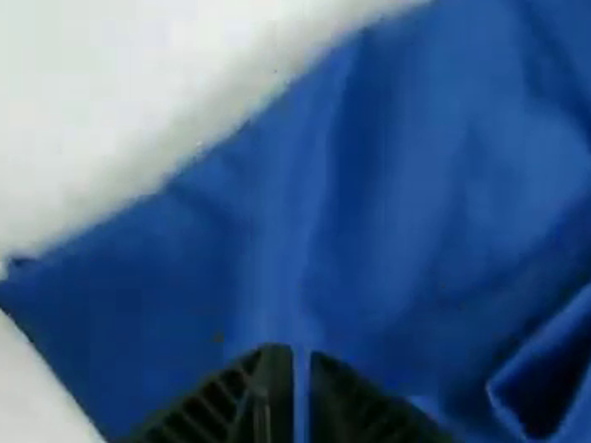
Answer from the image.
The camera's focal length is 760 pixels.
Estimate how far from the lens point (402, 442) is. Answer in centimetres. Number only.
10.2
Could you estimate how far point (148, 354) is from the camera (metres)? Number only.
0.206
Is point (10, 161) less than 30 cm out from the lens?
yep
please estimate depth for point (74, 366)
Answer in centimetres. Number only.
21.0
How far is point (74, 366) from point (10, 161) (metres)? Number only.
0.057
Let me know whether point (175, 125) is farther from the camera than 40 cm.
nope
